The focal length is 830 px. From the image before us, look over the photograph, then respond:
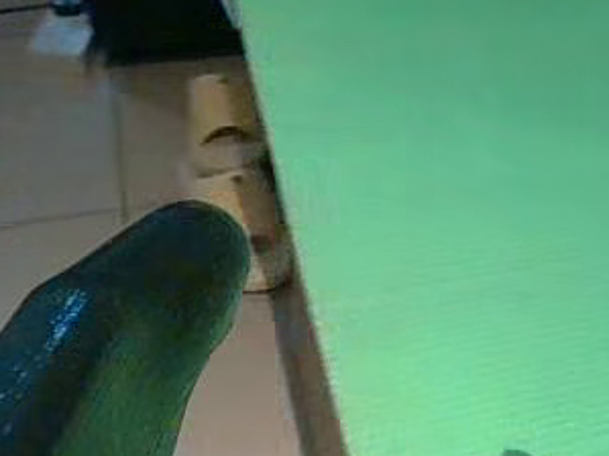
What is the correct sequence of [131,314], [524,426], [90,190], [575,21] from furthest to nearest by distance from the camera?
[90,190] → [575,21] → [524,426] → [131,314]

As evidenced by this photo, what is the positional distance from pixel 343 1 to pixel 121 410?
0.284 m

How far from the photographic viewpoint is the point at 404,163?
0.919ft

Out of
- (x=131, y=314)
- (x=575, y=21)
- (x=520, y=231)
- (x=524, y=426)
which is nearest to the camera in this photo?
(x=131, y=314)

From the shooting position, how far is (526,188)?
0.277m

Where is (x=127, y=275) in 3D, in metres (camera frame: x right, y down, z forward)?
(-0.017, 0.005, 0.084)

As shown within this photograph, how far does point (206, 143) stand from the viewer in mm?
956

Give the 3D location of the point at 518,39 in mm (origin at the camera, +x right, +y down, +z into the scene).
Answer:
(87, -77, 330)

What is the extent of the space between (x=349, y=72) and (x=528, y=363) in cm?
13.1

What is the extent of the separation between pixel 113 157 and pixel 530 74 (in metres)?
0.732

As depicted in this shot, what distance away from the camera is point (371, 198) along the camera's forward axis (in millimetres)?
270

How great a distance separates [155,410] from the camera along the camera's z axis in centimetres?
8.4

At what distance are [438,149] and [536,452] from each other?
11.2 centimetres

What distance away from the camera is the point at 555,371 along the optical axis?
232mm

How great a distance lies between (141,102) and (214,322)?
964 millimetres

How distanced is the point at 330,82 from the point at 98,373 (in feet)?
0.796

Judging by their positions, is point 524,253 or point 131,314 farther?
point 524,253

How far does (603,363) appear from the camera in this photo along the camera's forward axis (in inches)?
9.25

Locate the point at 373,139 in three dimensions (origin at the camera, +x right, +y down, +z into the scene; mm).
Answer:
(24, -31, 287)

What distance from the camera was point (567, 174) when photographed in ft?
0.927

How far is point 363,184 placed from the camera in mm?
273

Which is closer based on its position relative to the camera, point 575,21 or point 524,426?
point 524,426

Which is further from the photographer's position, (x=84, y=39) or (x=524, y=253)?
(x=84, y=39)
